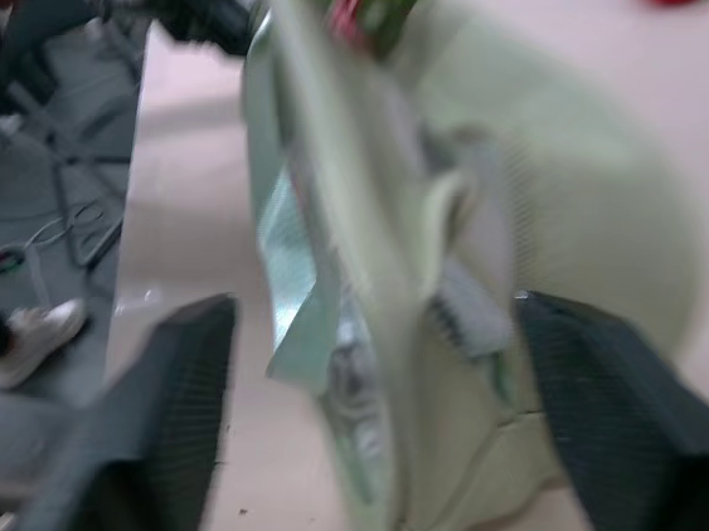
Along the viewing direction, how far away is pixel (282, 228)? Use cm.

19.8 centimeters.

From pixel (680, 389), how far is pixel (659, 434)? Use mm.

7 millimeters.

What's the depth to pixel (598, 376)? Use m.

0.074 meters.

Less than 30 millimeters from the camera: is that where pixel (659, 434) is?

No.

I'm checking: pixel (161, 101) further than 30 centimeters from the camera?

Yes.

